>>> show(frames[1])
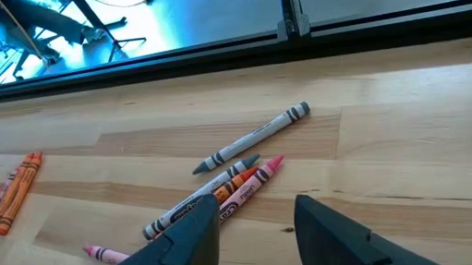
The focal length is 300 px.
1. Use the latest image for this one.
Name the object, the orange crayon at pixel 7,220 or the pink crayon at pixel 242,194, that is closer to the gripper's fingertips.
The pink crayon
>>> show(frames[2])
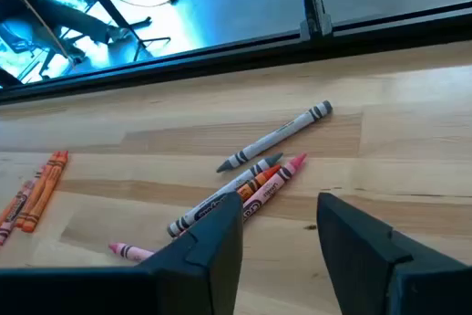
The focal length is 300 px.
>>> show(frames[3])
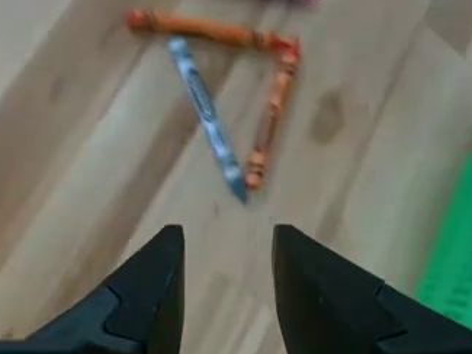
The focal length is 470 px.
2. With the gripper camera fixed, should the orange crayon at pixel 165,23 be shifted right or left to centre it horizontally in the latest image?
Right
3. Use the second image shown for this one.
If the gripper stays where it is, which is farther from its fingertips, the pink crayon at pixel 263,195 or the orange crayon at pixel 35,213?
The orange crayon
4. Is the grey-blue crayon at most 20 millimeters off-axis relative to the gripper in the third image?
Nope
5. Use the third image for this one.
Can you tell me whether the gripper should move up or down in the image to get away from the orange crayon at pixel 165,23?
Down
